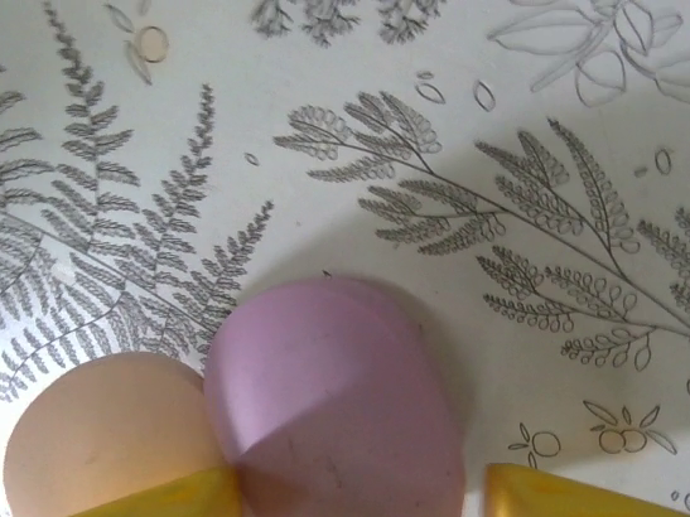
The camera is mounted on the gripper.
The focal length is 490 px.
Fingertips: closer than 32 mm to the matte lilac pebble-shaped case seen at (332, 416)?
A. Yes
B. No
A
